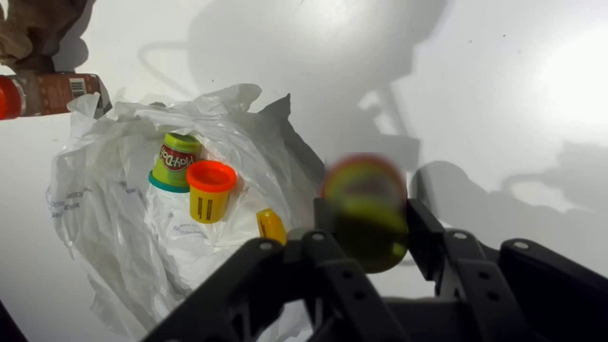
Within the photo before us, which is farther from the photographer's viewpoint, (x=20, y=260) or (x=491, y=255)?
(x=20, y=260)

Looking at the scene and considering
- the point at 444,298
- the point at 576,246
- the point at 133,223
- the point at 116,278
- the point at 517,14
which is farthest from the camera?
the point at 133,223

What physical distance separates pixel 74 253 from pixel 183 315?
35.9 cm

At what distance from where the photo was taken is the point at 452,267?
0.342ft

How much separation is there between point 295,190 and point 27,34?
342 millimetres

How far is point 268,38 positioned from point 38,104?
25.1 centimetres

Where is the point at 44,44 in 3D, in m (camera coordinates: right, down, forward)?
(-0.306, -0.151, 0.408)

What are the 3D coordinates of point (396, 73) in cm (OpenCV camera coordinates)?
(7.8, -8.6, 30.1)

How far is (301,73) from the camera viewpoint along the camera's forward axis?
331mm

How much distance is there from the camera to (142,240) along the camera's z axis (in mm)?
440

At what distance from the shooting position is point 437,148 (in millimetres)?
306

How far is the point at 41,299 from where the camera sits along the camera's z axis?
0.627m

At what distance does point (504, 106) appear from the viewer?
279mm

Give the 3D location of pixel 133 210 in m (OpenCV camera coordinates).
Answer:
(-0.217, 0.047, 0.439)

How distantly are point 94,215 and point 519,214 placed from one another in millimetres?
439

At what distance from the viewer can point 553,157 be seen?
276 mm

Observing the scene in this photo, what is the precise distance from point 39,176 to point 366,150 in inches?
19.38

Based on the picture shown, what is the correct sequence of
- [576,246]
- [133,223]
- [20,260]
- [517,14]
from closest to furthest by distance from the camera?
[517,14] → [576,246] → [133,223] → [20,260]

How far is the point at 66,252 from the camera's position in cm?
55.4

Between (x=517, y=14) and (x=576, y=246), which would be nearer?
(x=517, y=14)

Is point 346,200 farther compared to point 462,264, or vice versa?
point 346,200

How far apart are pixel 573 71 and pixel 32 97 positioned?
48.7 cm

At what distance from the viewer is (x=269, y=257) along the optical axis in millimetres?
113
